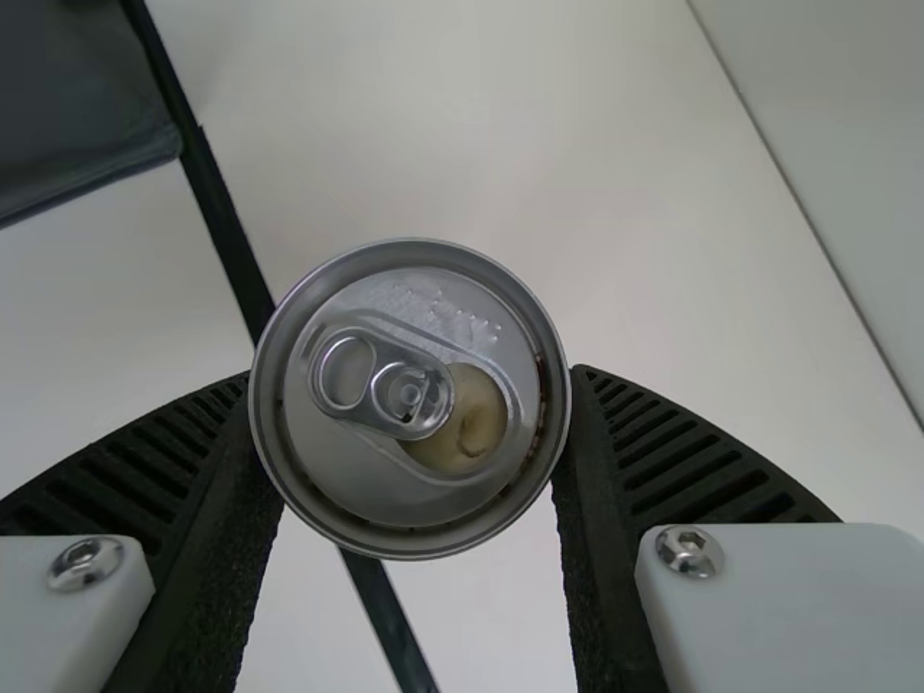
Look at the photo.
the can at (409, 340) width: 0.055 m.
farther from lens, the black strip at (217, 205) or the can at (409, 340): The black strip.
